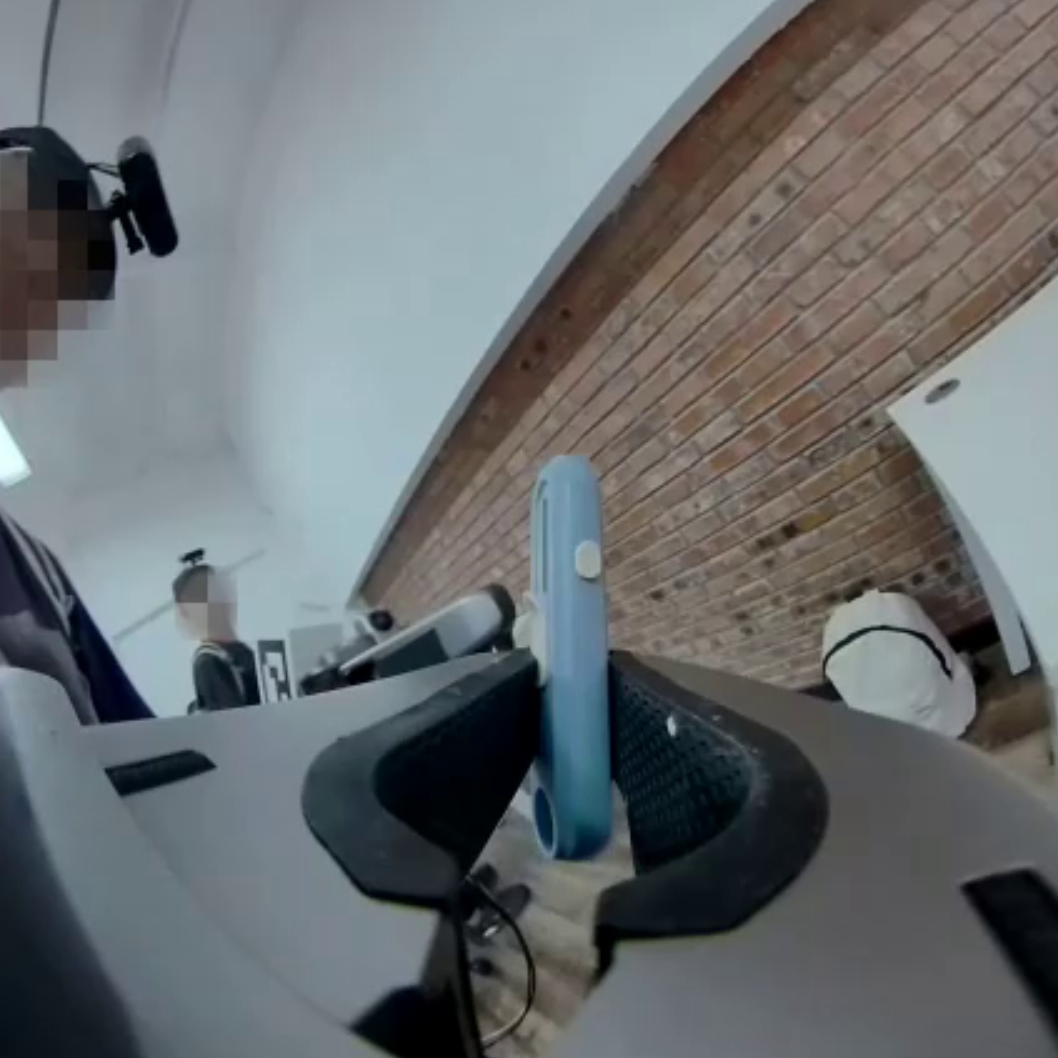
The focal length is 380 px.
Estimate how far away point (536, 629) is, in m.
0.108
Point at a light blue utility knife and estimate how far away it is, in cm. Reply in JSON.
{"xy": [569, 649], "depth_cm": 10.1}
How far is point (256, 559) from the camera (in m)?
2.244
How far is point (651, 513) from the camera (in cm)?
100.1
